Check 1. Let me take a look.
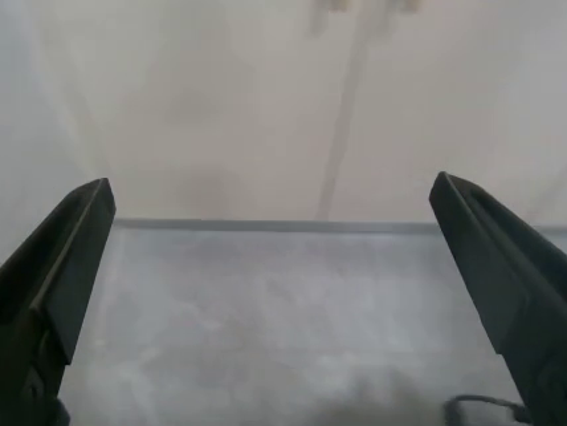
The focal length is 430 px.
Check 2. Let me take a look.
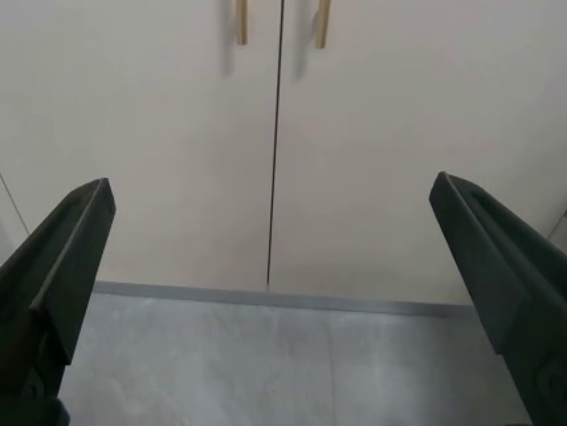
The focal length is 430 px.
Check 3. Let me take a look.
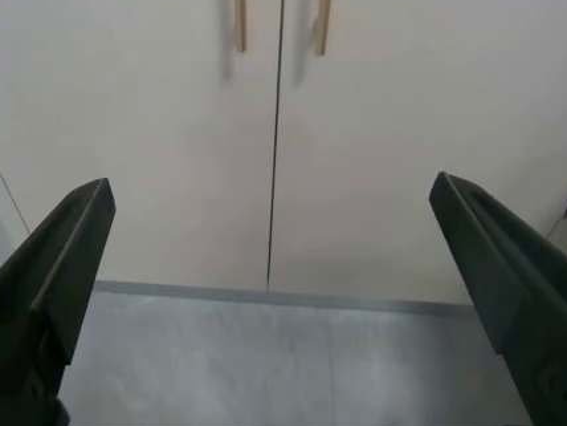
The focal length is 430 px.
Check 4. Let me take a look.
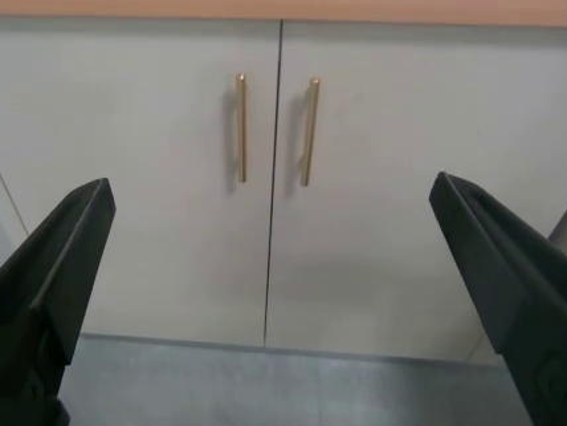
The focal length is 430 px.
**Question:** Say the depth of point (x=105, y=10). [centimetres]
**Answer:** roughly 40.7 cm

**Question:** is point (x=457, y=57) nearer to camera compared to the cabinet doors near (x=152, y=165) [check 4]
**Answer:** yes

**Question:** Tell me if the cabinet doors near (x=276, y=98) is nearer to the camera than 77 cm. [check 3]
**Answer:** yes

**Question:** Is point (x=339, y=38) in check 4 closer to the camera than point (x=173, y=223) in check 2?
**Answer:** yes

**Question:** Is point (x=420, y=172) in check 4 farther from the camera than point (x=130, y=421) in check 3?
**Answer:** no

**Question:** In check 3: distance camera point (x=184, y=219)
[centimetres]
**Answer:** roughly 62.1 cm

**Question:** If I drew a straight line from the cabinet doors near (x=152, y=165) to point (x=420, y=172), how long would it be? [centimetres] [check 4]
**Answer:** roughly 34.4 cm

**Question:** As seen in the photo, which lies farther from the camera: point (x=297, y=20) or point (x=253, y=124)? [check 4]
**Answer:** point (x=253, y=124)

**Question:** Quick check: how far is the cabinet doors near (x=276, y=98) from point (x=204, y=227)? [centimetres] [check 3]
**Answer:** roughly 23.7 cm

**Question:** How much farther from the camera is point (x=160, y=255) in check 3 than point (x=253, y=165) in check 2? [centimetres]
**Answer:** 12.7 cm

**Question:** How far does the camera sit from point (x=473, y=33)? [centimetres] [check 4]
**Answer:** roughly 43.3 cm

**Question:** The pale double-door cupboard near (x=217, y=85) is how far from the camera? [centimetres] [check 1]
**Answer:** roughly 58.0 cm

